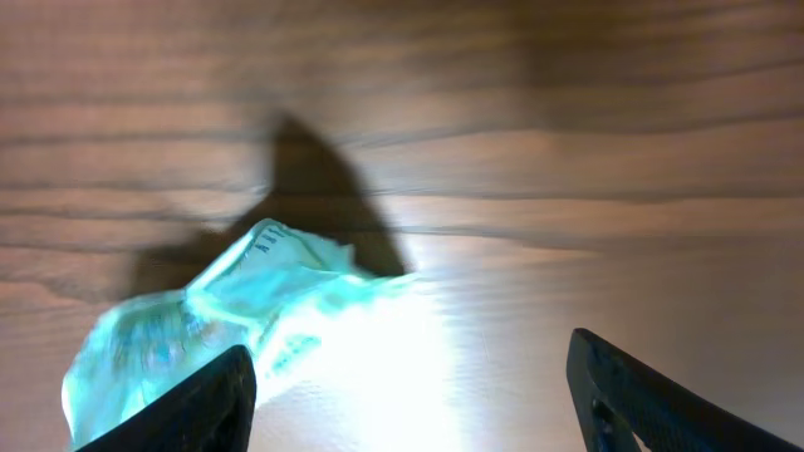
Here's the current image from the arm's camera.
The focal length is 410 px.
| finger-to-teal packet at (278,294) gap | 5.9 centimetres. |
